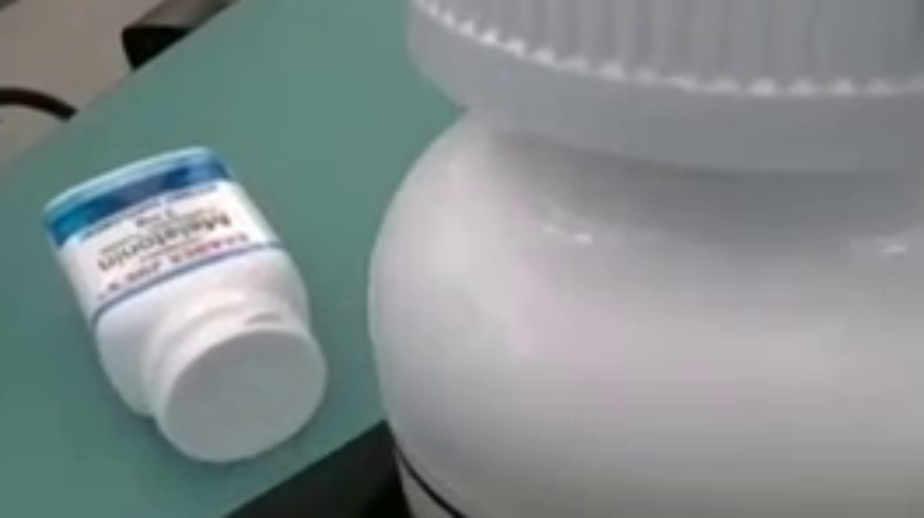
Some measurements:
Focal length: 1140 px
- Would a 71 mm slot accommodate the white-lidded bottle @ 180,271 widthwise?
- yes
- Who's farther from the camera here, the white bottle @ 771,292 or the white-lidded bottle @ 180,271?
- the white-lidded bottle
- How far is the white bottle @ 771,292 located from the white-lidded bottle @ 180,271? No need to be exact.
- ~231 mm
